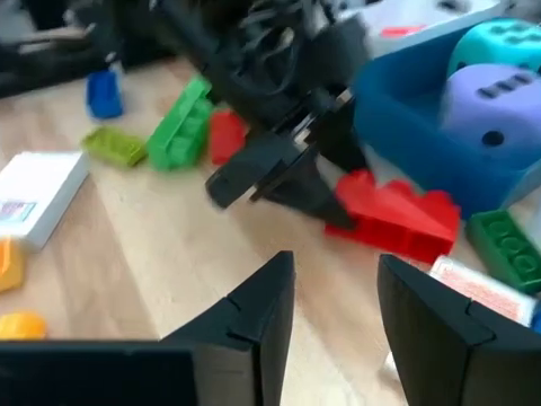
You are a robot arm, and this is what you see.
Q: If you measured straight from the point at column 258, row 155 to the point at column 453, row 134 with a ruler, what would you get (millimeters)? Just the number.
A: 184
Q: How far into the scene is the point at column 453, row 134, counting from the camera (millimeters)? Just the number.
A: 296
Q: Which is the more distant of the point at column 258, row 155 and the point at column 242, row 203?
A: point at column 242, row 203
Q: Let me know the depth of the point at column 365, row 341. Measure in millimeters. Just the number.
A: 236
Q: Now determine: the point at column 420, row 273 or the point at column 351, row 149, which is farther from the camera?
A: point at column 351, row 149
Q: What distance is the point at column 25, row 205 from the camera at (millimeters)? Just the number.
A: 312
